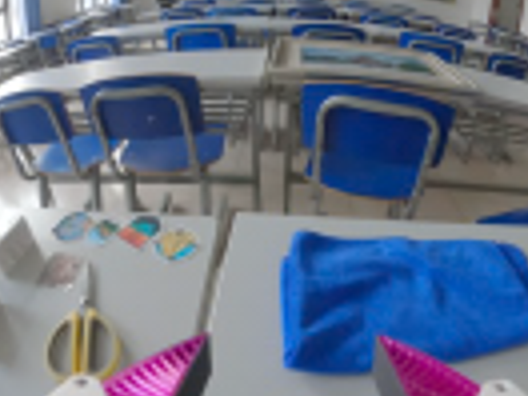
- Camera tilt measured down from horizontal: 36°
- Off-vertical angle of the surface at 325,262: 81°
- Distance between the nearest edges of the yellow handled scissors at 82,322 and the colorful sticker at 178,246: 8 cm
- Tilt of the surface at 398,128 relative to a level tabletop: 79°
